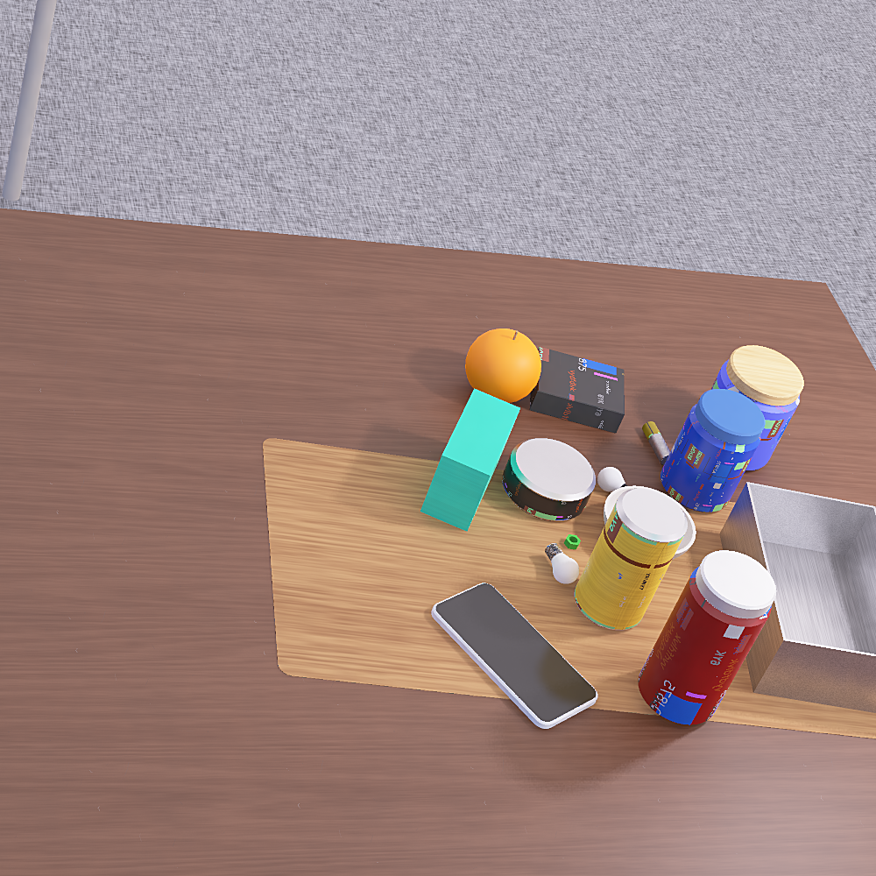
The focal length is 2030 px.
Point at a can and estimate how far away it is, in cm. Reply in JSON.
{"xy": [630, 558], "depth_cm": 176.9}
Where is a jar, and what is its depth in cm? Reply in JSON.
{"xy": [707, 637], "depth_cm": 169.2}
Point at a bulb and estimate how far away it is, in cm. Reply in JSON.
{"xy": [611, 479], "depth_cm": 195.7}
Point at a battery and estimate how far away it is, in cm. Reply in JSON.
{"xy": [656, 441], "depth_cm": 203.5}
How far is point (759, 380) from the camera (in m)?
2.001
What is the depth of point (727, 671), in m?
1.720
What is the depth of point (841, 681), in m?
1.817
